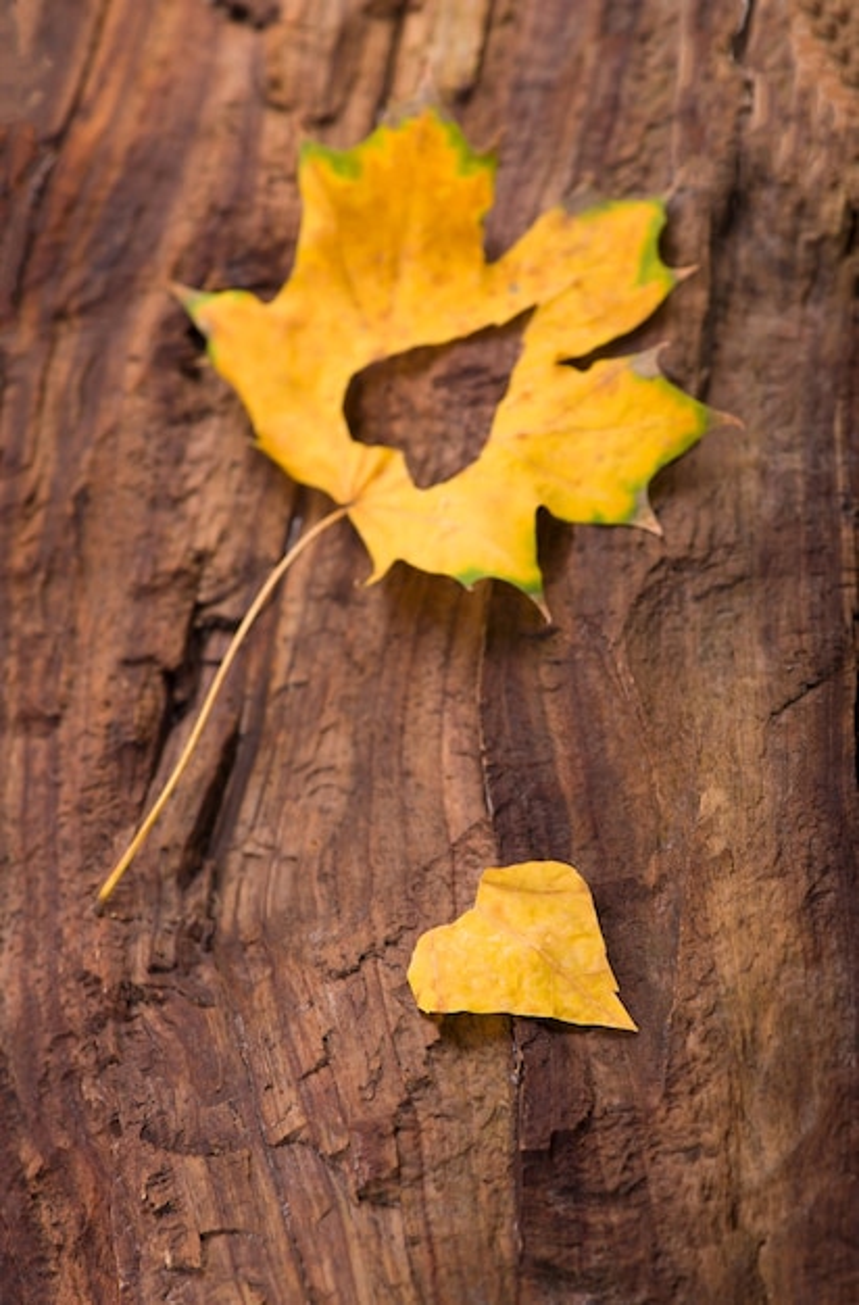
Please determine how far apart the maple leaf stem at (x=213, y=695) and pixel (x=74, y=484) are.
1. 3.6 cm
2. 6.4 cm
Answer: 2
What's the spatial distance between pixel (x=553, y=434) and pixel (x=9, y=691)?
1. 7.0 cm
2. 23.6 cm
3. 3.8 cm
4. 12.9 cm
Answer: 4
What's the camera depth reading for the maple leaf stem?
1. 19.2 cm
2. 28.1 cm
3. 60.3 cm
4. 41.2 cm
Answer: 4
